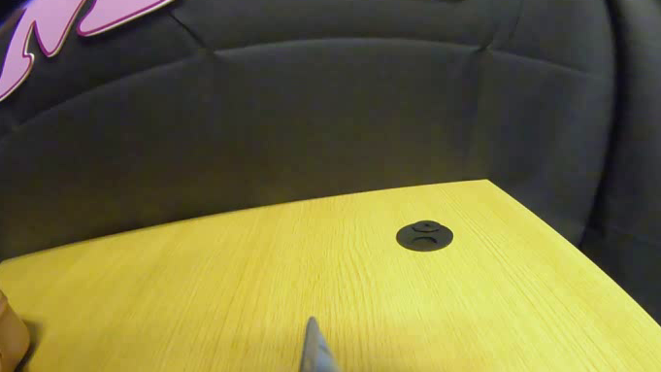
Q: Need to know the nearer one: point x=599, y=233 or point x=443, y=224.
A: point x=443, y=224
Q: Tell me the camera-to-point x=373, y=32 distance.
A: approx. 30.1cm
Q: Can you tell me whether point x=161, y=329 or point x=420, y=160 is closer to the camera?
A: point x=161, y=329
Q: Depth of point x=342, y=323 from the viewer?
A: approx. 18.7cm
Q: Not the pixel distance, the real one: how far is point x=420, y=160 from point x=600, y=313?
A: approx. 28.5cm
